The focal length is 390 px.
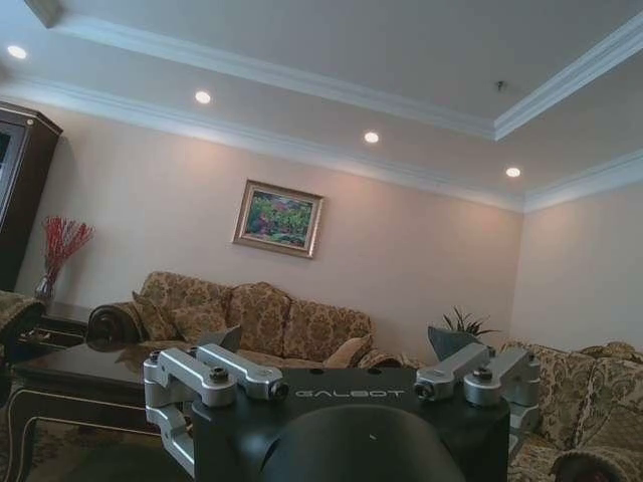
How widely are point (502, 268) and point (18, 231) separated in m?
4.661

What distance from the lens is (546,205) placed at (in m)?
3.982

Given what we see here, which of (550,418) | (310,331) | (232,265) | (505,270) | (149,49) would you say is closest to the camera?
(550,418)

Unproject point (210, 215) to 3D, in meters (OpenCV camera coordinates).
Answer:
(-1.030, -0.276, 3.821)

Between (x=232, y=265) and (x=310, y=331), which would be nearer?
(x=310, y=331)

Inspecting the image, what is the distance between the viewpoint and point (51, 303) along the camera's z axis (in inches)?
132.18

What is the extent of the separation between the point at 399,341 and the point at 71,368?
117.40 inches

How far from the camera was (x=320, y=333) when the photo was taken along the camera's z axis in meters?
3.484

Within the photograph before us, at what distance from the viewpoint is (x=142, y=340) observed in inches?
110.76

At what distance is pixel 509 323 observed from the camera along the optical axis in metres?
4.124

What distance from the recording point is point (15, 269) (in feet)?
11.301

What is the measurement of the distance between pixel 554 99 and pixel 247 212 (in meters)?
2.668

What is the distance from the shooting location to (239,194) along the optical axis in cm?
388.4

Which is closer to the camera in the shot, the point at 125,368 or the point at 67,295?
the point at 125,368

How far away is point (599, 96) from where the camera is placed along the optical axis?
242.2 cm

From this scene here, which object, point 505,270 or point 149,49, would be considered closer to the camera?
point 149,49

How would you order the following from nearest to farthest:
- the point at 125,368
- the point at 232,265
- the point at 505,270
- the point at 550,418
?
the point at 125,368 → the point at 550,418 → the point at 232,265 → the point at 505,270

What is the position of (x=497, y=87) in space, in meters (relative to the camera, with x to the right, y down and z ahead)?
(1.269, -1.095, 2.736)

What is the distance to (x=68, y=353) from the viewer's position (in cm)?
182.7

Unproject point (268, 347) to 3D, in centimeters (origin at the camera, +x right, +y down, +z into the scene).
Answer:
(-41.4, 90.3, 340.8)

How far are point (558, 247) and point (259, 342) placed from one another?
114.46 inches

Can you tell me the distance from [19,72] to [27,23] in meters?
1.054

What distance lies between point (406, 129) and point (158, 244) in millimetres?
2498
